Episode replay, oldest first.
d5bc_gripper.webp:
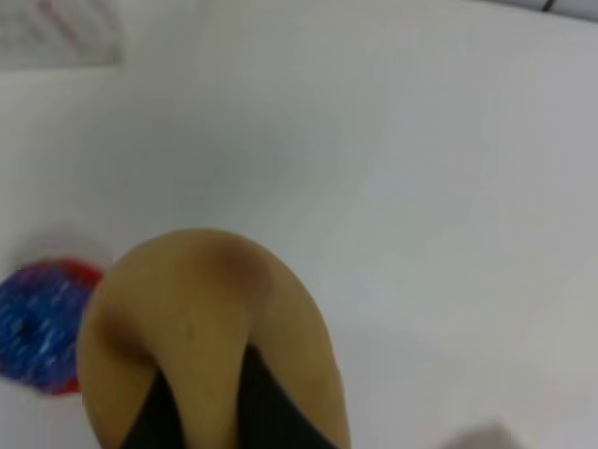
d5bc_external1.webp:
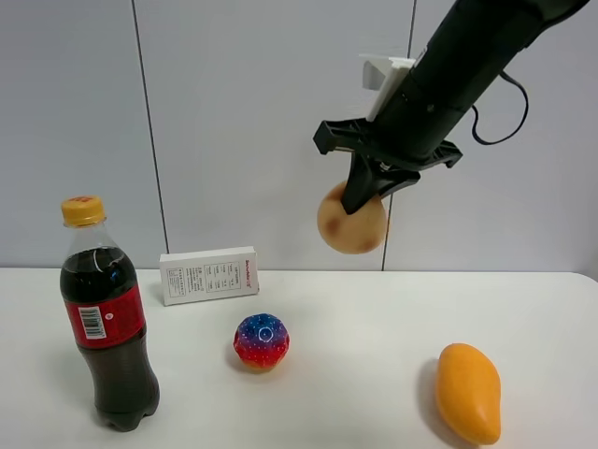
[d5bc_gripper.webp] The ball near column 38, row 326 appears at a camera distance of twenty-six centimetres.
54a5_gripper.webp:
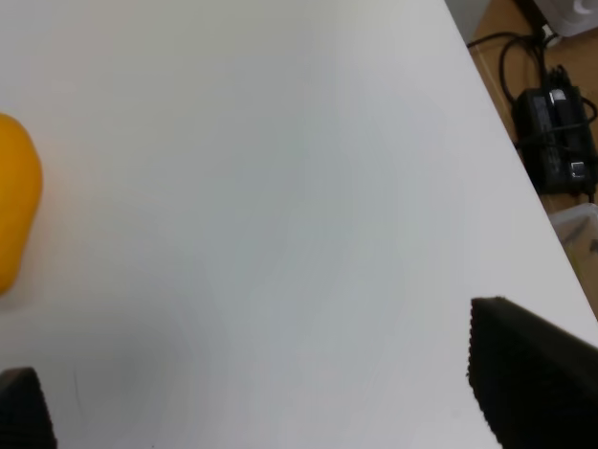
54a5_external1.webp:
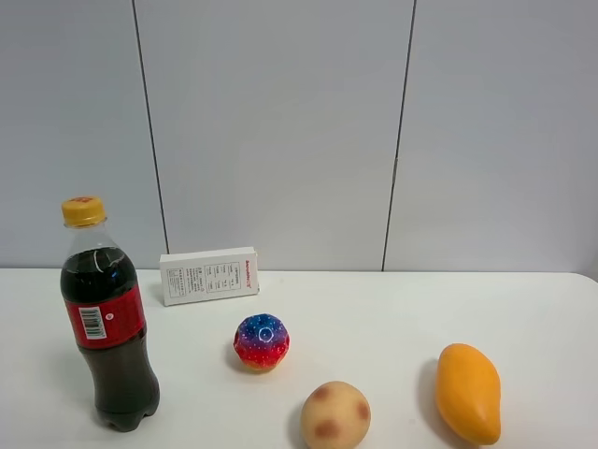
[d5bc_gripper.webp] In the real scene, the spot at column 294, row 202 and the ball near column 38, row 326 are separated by fourteen centimetres, point to point.
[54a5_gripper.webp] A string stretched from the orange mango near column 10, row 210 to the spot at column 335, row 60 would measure twenty-five centimetres.
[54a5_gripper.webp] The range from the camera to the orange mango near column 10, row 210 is thirty-five centimetres.
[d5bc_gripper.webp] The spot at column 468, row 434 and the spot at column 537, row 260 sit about nine centimetres from each other.
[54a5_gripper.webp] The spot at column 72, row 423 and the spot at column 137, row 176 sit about sixteen centimetres from each other.
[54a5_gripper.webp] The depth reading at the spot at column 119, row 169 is forty centimetres.
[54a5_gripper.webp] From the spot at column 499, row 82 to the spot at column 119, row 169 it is ninety-two centimetres.
